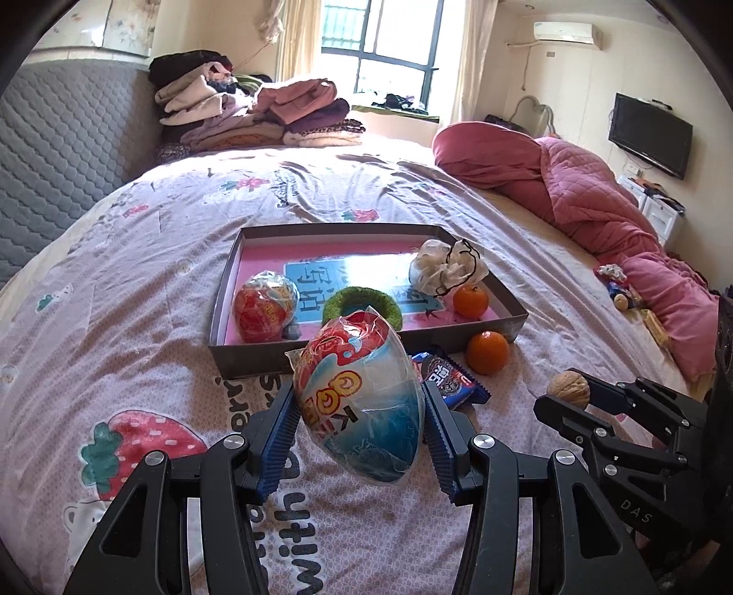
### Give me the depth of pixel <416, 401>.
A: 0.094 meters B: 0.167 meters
A: 0.094 meters

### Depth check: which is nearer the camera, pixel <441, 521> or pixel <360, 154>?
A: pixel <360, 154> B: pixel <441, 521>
B: pixel <441, 521>

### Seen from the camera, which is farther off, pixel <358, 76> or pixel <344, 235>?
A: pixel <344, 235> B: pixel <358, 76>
B: pixel <358, 76>

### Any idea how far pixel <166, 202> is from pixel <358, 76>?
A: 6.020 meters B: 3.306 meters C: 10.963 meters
B: 3.306 meters

